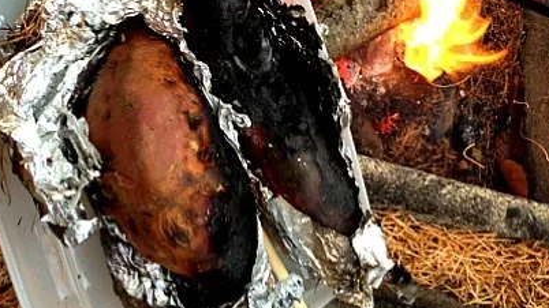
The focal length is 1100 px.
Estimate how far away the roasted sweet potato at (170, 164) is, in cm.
54.5
